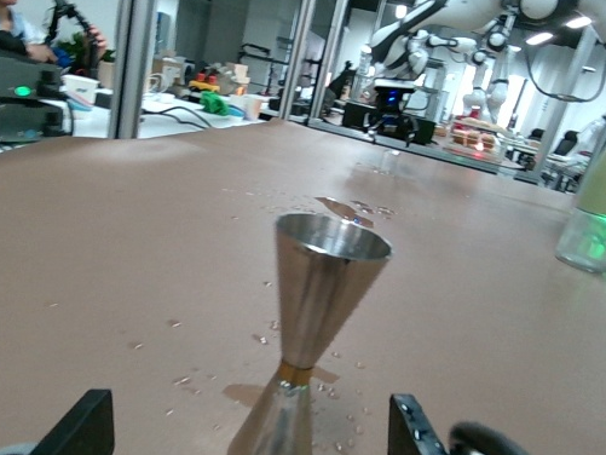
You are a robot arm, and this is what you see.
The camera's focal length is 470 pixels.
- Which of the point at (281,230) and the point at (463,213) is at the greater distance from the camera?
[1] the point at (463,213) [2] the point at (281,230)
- [1] the point at (463,213)
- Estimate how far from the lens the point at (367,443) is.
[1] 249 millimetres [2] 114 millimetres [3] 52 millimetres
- [1] 249 millimetres
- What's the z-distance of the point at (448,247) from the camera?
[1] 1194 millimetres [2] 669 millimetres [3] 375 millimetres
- [2] 669 millimetres
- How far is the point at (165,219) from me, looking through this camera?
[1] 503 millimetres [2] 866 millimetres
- [1] 503 millimetres
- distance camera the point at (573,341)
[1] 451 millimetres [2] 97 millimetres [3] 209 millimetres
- [1] 451 millimetres
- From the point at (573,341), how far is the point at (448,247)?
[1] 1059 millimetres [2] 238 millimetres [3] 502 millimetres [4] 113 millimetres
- [2] 238 millimetres
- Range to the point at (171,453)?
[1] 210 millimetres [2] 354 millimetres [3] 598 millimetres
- [1] 210 millimetres
